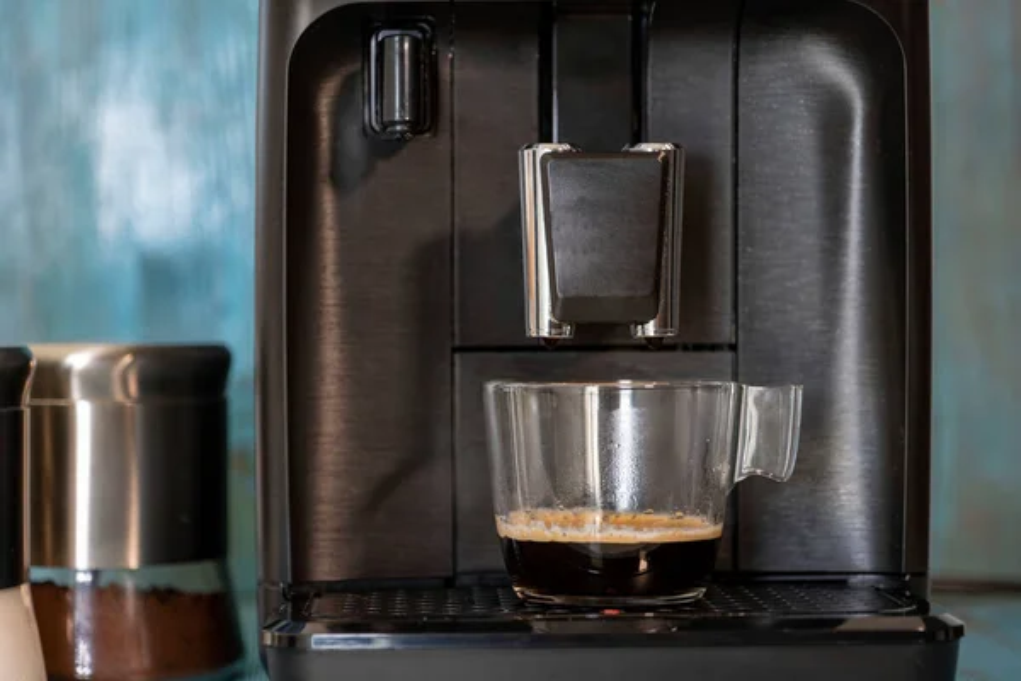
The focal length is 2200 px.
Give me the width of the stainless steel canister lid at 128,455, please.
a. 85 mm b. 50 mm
a. 85 mm
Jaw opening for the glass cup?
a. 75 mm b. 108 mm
b. 108 mm
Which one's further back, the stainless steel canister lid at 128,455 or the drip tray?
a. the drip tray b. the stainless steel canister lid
b. the stainless steel canister lid
